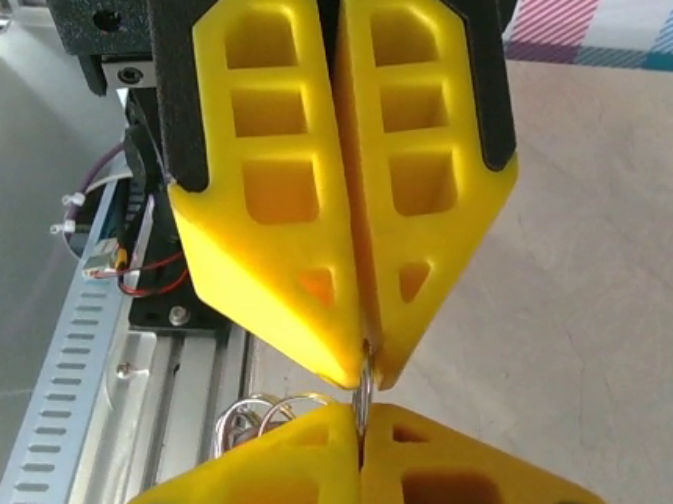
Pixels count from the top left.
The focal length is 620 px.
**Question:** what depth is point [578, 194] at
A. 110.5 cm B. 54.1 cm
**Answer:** B

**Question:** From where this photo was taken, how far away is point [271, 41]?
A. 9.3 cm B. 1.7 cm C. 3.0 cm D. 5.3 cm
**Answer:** A

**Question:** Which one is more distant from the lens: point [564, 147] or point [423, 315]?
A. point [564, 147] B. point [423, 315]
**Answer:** A

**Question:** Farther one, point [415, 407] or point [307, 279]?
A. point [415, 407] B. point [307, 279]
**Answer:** A

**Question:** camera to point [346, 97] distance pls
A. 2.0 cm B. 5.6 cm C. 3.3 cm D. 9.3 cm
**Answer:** D

